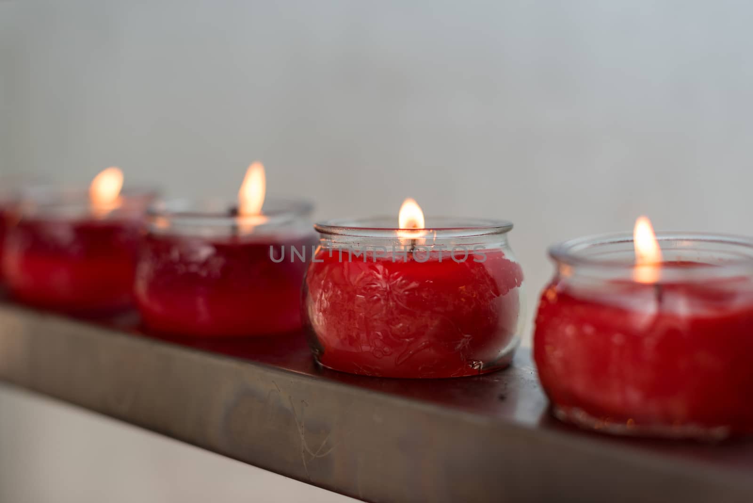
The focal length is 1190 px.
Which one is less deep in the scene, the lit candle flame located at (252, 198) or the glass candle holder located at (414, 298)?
glass candle holder
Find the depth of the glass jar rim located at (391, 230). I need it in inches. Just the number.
13.5
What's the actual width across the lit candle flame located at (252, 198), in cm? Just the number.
0.9
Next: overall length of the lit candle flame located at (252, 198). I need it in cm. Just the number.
2.5
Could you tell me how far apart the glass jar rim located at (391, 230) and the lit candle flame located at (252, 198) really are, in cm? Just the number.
8.8
